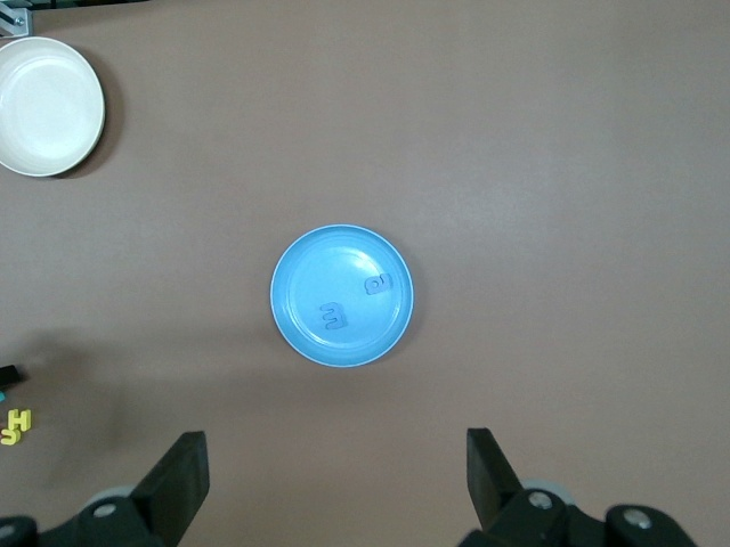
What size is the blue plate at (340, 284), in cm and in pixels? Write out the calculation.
Actual size ≈ 19.7 cm
Opposite edges: (270, 295), (413, 295)
Size in the image = 413 - 270 = 143 px
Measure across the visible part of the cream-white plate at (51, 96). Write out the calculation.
Actual size ≈ 19.2 cm
Opposite edges: (52, 40), (52, 174)
Size in the image = 174 - 40 = 134 px
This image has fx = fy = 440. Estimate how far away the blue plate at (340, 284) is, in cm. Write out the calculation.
Depth = focal length * actual size / size in the image = 440 * 19.7 / 143 = 60.6 cm
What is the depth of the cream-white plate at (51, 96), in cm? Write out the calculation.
Depth = focal length * actual size / size in the image = 440 * 19.2 / 134 = 63.0 cm
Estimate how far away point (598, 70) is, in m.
0.588
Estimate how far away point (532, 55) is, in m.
0.595
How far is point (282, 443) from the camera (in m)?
0.646
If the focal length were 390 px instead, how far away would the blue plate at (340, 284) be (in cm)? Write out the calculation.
Depth = focal length * actual size / size in the image = 390 * 19.7 / 143 = 53.7 cm
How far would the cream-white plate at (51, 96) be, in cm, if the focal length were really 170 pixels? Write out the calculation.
Depth = focal length * actual size / size in the image = 170 * 19.2 / 134 = 24.4 cm
